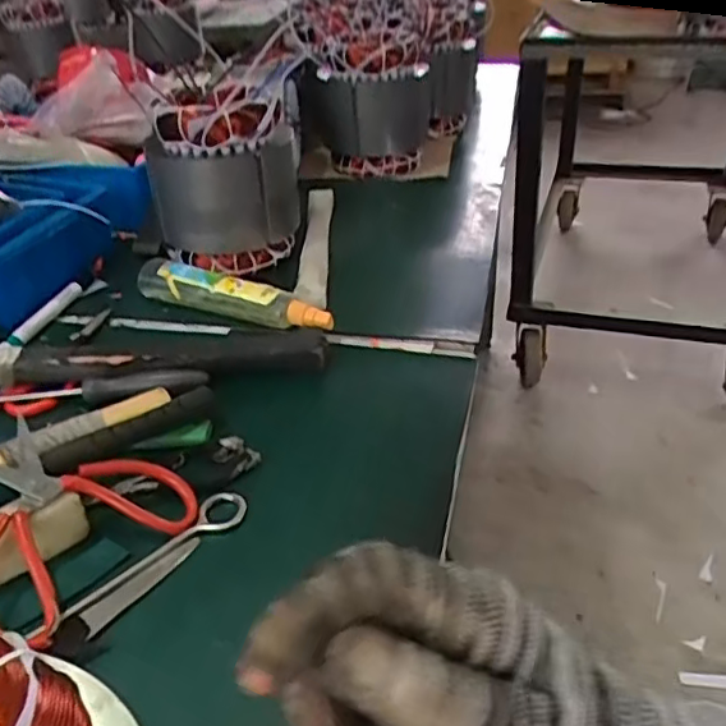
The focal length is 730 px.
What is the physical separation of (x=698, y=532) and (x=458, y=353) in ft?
3.24

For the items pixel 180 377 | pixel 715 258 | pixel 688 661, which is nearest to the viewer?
pixel 180 377

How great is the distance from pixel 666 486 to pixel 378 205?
0.92m

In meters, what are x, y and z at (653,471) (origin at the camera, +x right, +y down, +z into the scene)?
(0.590, 0.219, 1.471)

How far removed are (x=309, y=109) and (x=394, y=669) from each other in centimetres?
87.9

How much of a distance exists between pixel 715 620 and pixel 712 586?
7.0 cm

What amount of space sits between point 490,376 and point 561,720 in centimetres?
157.2

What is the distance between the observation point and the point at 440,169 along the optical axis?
103.4cm

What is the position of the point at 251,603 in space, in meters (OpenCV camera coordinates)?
(-0.072, 0.154, 0.464)

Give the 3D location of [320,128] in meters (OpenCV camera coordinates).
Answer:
(-0.057, -0.314, 0.971)

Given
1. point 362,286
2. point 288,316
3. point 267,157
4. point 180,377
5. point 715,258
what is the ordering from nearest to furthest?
point 180,377 → point 288,316 → point 267,157 → point 362,286 → point 715,258

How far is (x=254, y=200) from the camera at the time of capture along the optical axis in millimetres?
721

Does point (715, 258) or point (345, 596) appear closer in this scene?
point (345, 596)

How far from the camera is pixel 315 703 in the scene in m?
0.20

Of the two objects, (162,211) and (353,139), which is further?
(353,139)

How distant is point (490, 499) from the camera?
1.54 m

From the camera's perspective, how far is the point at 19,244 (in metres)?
0.69

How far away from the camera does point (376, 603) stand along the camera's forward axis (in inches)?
7.50

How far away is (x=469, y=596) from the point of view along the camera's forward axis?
204 millimetres

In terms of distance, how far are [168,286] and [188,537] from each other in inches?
11.85

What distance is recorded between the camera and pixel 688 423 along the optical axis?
1.49 metres

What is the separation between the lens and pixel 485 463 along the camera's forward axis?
159.0 cm

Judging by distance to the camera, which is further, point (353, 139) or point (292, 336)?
point (353, 139)
